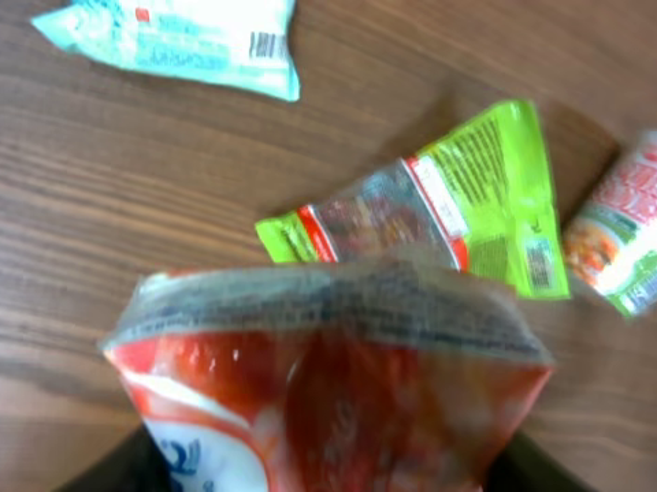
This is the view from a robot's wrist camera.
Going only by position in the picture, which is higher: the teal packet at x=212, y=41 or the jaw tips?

the teal packet at x=212, y=41

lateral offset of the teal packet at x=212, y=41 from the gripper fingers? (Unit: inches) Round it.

left 2 in

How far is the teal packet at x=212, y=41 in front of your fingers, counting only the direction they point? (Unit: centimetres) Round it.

14 cm

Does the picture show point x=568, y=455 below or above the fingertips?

below

